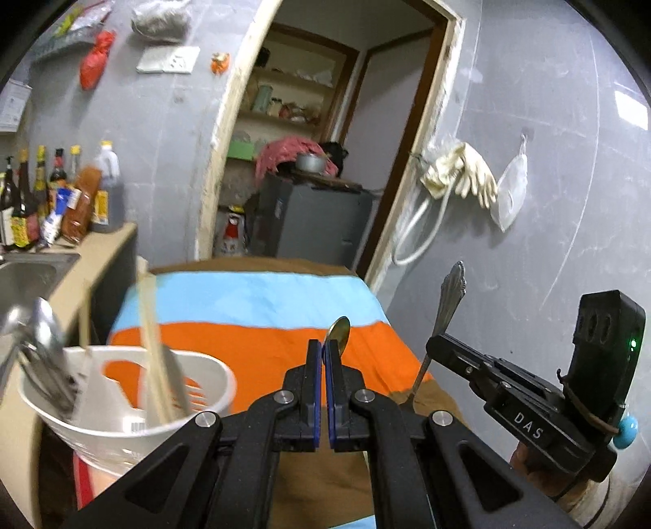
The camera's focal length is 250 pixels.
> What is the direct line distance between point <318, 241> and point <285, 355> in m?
0.993 m
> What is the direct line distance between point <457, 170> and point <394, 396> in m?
0.758 m
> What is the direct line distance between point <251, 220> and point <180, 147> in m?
1.123 m
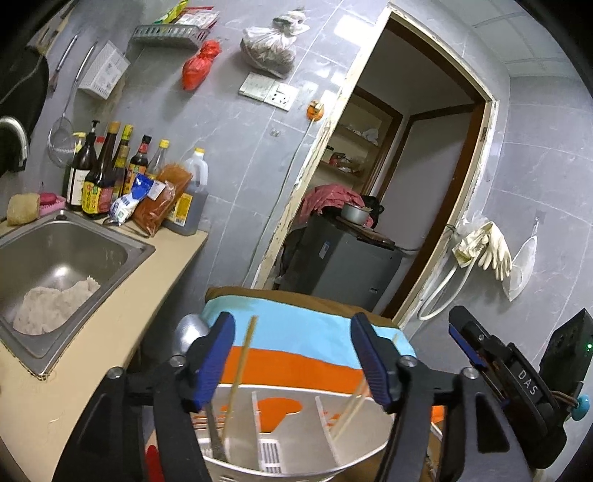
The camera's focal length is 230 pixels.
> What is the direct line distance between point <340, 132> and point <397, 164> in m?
0.596 m
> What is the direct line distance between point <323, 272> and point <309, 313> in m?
0.748 m
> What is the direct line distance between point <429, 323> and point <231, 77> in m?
1.307 m
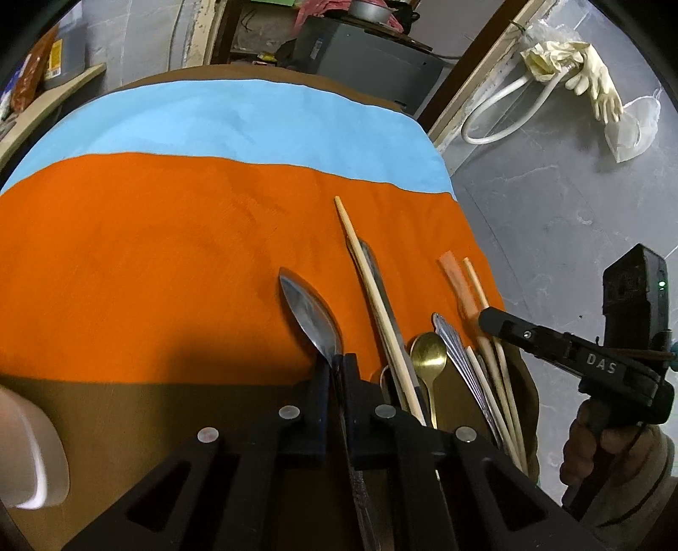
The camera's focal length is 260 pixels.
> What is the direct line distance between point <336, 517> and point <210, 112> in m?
0.294 m
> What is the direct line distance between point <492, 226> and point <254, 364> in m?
0.771 m
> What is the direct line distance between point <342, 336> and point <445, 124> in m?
0.791 m
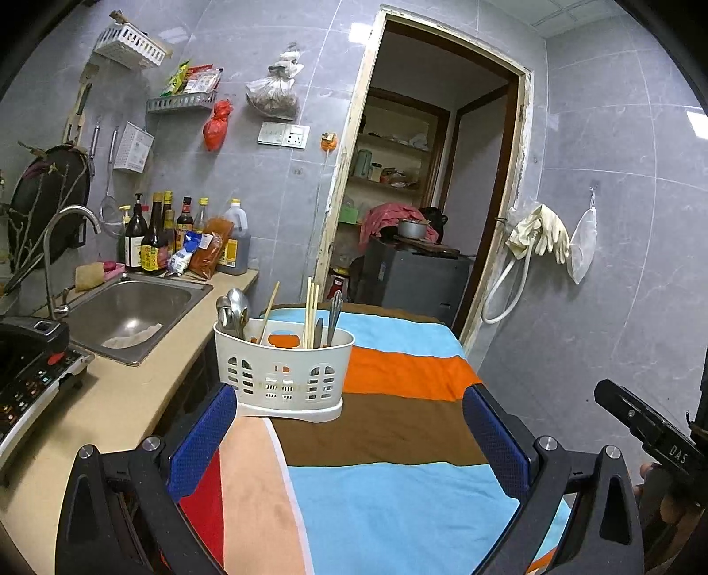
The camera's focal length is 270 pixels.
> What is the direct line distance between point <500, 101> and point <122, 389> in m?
2.080 m
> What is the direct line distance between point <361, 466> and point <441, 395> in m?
0.248 m
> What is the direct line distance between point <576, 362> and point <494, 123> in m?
1.459 m
